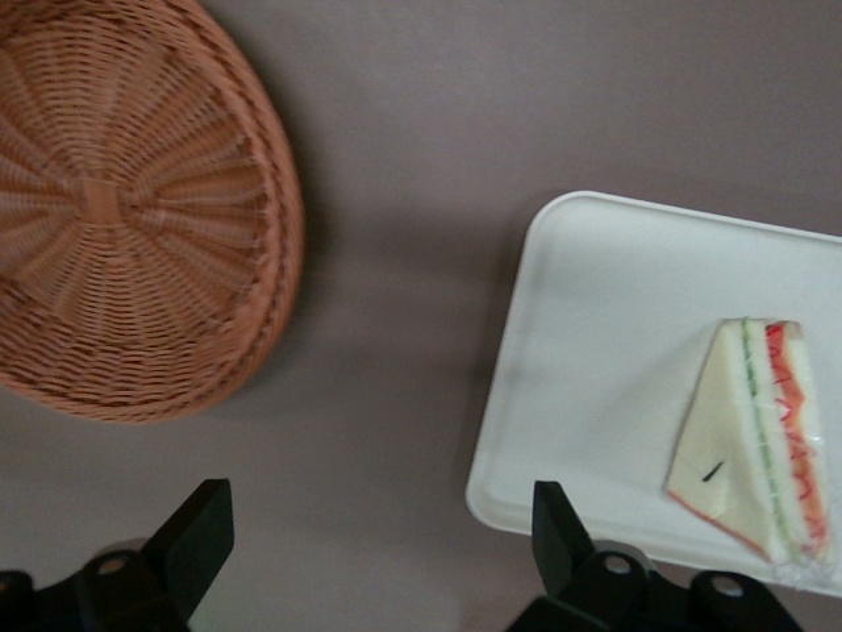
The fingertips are 20.7 cm off the tabletop.
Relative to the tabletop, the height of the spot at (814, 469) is 6.1 cm.
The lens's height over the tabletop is 34.0 cm.
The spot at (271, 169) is 5.3 cm above the tabletop.
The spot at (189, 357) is 2.2 cm above the tabletop.
